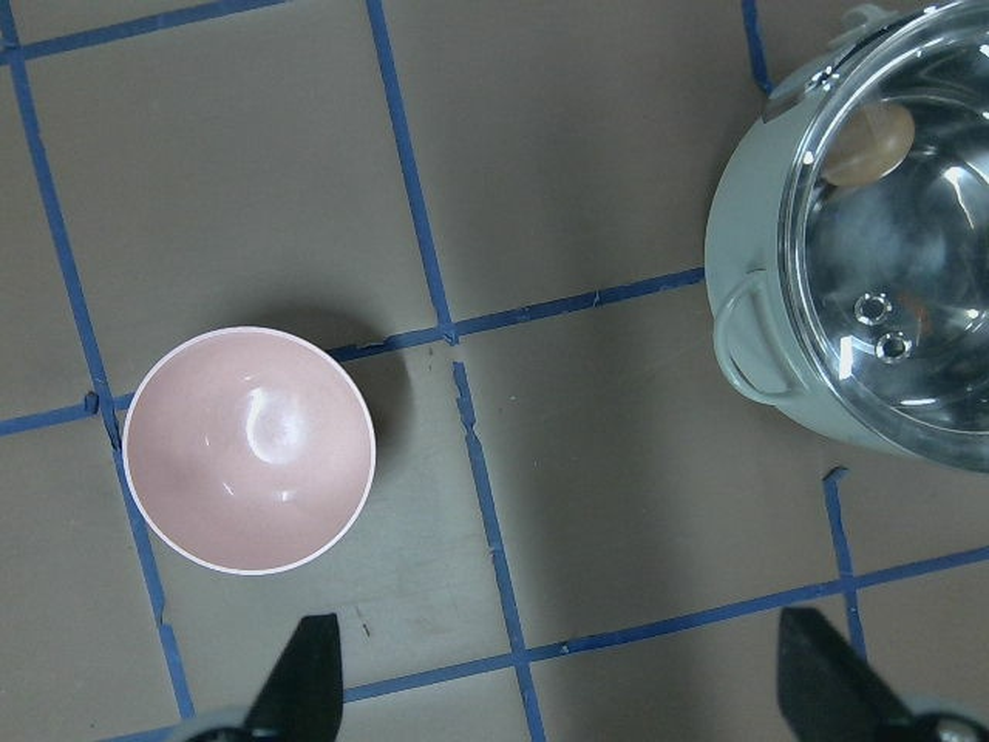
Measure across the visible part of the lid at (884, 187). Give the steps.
True span ≈ 20.1 cm
Opposite edges: (884, 36), (884, 436)
Span in pixels = 436 - 36 = 400 px
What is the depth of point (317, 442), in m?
0.480
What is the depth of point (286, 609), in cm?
50.1
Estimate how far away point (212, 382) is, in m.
0.456
